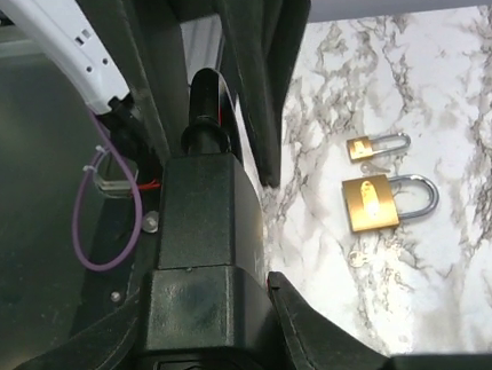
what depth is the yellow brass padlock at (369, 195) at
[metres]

0.506 metres.

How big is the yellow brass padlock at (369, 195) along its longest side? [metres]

0.103 metres.

